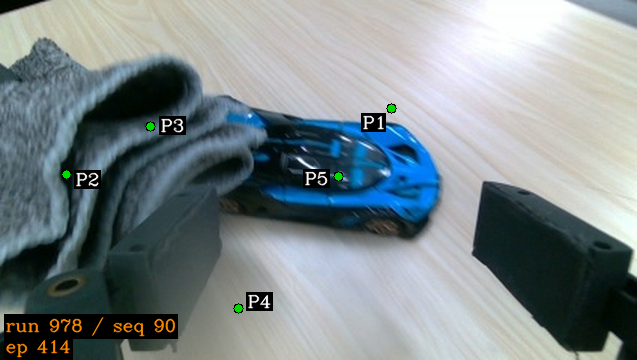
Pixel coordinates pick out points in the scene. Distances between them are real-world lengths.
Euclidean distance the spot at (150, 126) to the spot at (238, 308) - 3.9 inches.
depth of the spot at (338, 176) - 7.0 inches.
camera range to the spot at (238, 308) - 6.6 inches.
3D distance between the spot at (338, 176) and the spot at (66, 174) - 4.7 inches.
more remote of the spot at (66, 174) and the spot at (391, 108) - The spot at (391, 108).
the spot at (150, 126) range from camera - 4.8 inches.
